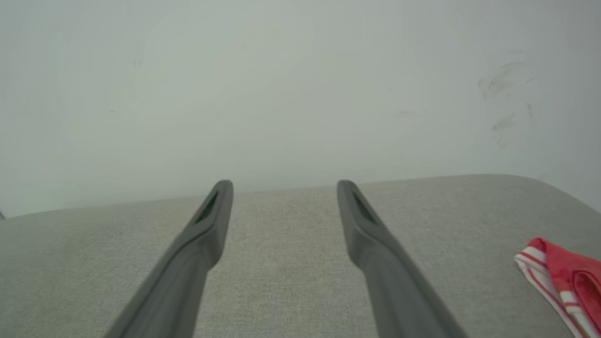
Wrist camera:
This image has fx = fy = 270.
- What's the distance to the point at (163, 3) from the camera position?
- About 19.6 inches
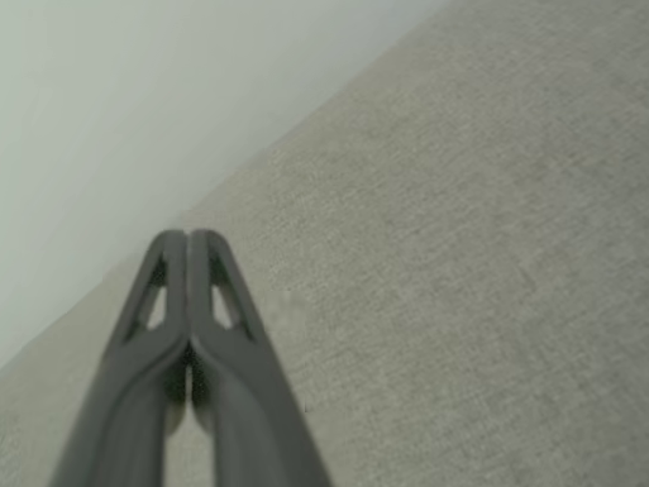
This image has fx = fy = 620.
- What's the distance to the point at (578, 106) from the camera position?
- About 10.3 inches
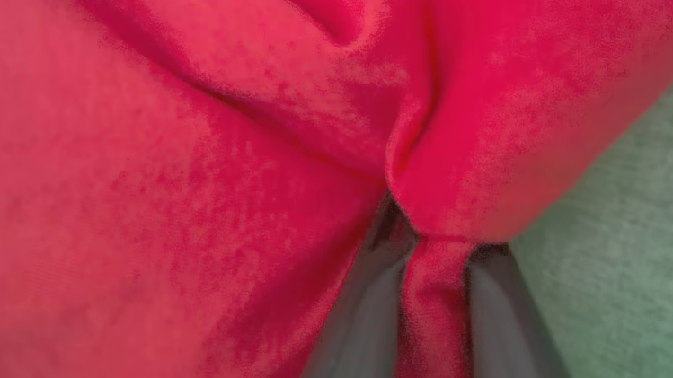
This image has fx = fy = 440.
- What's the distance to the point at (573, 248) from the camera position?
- About 3.1 inches
